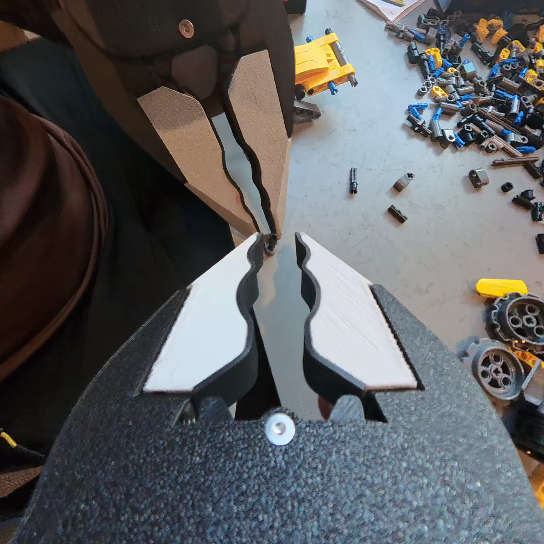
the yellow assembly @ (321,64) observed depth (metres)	0.184
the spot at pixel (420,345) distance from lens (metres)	0.073
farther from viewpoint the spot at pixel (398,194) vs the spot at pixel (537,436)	spot at pixel (398,194)
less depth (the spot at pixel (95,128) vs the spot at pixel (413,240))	spot at pixel (413,240)
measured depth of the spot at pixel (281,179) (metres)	0.150
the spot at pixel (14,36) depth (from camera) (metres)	0.652
